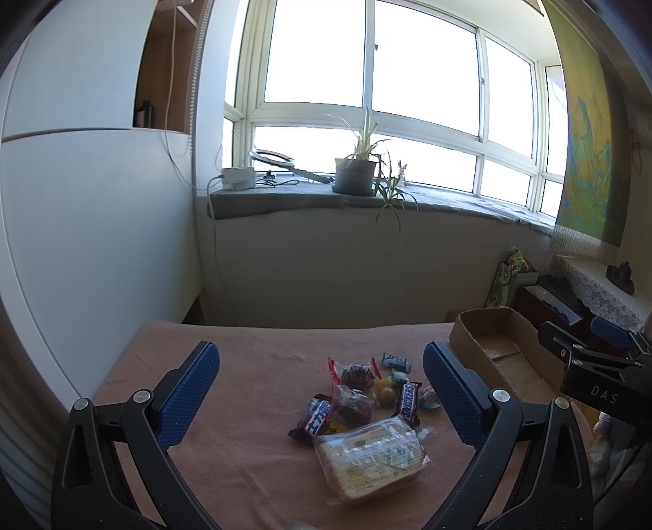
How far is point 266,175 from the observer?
1.222 m

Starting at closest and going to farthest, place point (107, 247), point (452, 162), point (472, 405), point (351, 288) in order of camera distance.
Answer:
1. point (472, 405)
2. point (107, 247)
3. point (351, 288)
4. point (452, 162)

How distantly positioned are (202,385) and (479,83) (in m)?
2.214

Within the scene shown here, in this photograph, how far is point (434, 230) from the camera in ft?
2.654

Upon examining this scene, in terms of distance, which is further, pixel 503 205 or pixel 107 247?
pixel 503 205

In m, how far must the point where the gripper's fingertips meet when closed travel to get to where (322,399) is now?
0.239

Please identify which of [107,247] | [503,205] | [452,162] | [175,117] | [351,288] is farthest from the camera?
[452,162]

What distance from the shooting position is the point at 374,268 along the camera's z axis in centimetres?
84.9

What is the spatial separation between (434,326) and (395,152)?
128.8 cm

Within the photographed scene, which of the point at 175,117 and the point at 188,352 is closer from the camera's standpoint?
the point at 188,352

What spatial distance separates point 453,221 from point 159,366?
3.094 feet

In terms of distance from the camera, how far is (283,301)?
2.854ft

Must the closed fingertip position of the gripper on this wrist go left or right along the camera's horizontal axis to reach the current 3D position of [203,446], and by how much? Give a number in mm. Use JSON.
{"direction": "left", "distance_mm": 145}

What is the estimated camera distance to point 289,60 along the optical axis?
1.117m

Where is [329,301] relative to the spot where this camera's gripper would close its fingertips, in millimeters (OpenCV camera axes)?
(29, 76, 756)

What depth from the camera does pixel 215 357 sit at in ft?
0.329

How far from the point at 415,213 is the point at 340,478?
77.3 cm

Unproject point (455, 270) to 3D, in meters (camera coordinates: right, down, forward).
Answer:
(0.529, -0.002, 0.888)

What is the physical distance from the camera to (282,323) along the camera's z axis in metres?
0.909

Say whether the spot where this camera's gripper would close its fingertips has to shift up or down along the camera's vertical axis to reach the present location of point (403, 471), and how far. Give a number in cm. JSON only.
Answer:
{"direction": "down", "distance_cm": 17.4}

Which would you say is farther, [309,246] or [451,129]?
[451,129]

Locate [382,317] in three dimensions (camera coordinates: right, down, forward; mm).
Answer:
(238, 183, 941)

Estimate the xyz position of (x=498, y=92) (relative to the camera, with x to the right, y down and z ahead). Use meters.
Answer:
(1.397, -1.398, 1.208)

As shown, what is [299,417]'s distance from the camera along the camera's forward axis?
291 millimetres

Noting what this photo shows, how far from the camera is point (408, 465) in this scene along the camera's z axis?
194 millimetres

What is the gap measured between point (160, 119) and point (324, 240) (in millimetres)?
661

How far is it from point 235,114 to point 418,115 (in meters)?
1.139
